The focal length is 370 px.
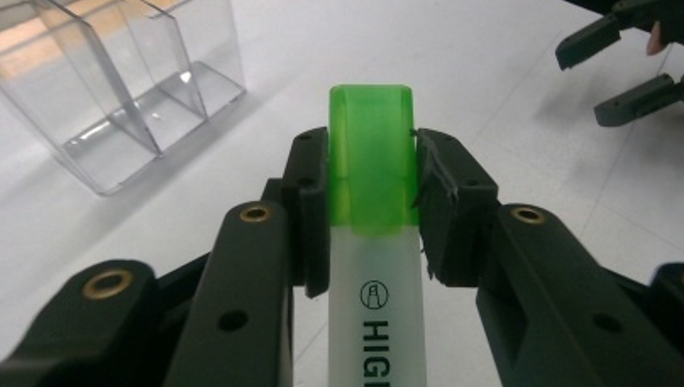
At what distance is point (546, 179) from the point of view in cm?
25.8

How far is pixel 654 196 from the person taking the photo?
0.838ft

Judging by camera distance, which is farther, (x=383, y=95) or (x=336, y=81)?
(x=336, y=81)

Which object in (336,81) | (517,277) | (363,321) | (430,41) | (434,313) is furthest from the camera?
(430,41)

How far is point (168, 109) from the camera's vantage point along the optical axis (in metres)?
0.238

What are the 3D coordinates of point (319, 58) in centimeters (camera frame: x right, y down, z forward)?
(-2.0, -11.7, 31.8)

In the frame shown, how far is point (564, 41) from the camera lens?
268 mm

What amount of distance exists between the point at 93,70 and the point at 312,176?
7.44 inches

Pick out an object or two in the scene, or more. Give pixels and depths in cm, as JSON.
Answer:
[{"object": "highlighter", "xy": [373, 213], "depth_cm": 8.4}]

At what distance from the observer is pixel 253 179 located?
243 millimetres

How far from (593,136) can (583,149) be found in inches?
0.79

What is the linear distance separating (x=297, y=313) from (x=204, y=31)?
0.177m

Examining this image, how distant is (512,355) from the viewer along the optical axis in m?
0.064

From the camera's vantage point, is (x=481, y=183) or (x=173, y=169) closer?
(x=481, y=183)

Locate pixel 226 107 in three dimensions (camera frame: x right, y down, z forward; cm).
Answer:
(-8.7, -6.5, 27.8)

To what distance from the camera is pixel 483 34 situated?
1.162ft

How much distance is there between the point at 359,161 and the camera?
0.284 ft

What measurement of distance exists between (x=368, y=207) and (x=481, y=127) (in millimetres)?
229
